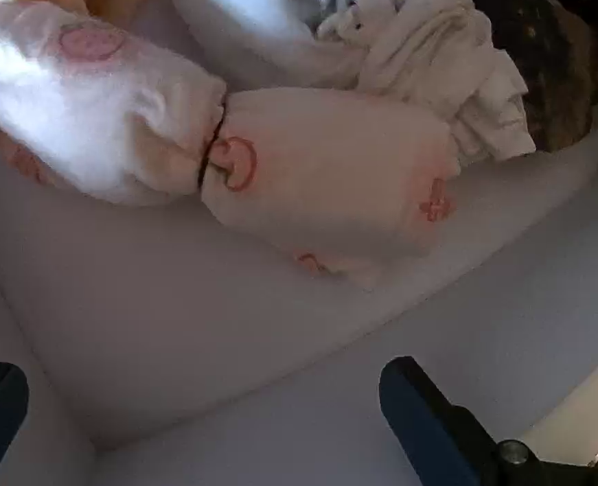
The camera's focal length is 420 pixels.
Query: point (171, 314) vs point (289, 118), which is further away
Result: Point (171, 314)
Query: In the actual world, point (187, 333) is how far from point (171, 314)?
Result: 1.0 cm
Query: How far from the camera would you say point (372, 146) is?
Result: 11.7 cm
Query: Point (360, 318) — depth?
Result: 16.9 cm
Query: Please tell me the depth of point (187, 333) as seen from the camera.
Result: 15.1 cm
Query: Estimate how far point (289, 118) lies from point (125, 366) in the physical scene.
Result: 11.0 cm
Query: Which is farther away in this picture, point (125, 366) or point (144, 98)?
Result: Point (125, 366)
